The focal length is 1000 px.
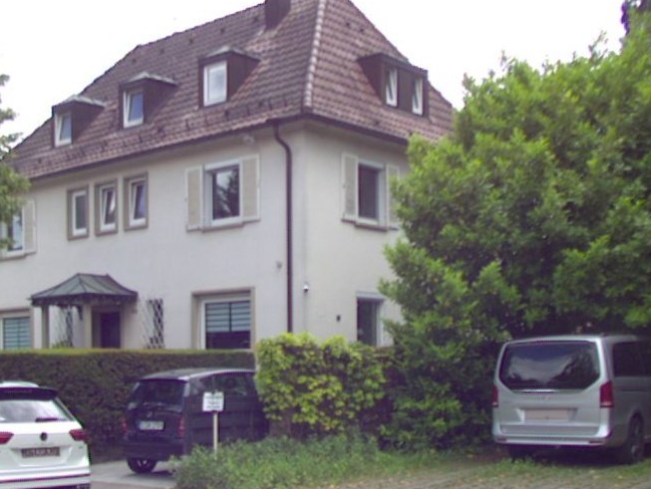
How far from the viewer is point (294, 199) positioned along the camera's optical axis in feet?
69.6

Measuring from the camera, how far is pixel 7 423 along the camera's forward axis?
34.9ft

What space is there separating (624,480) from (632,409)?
1795mm

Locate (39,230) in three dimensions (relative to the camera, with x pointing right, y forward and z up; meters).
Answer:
(-7.71, 26.49, 0.40)

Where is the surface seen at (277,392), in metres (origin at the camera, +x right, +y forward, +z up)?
(-0.70, 14.39, -2.07)

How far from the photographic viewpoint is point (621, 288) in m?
16.6

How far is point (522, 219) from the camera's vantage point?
16.8 m

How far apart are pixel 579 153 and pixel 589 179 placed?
499 millimetres

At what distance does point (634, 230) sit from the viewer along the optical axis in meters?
16.6

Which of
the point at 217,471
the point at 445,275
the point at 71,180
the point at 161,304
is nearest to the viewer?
the point at 217,471

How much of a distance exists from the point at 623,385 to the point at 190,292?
35.8 ft

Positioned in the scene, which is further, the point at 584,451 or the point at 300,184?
the point at 300,184

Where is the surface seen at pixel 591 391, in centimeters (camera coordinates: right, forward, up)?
(368, 1456, -203)

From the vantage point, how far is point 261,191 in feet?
71.6

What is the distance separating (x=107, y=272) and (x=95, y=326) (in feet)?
4.62

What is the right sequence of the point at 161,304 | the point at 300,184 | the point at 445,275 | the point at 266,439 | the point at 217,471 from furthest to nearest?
1. the point at 161,304
2. the point at 300,184
3. the point at 445,275
4. the point at 266,439
5. the point at 217,471

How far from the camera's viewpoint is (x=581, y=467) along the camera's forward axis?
15.0 m

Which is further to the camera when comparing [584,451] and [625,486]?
[584,451]

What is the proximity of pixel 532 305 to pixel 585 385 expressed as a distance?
2.60m

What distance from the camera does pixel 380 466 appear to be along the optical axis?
48.8 feet

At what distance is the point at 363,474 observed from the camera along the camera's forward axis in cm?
1438

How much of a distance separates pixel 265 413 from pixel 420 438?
311cm
